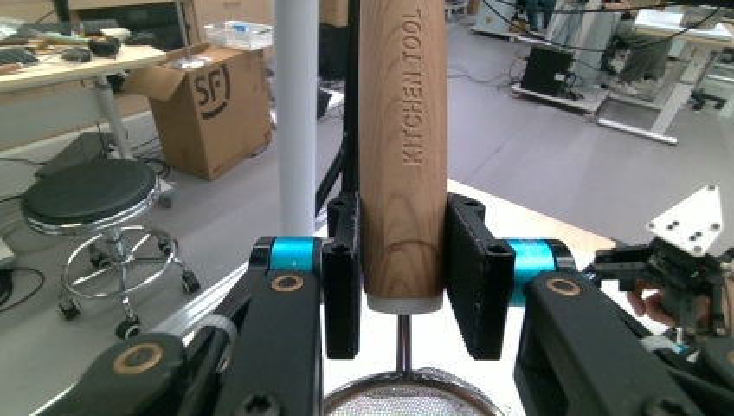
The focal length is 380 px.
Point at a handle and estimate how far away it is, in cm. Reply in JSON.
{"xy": [400, 25], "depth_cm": 9.4}
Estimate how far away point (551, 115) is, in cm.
310.1
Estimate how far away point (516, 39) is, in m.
4.52
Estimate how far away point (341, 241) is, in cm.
8.0
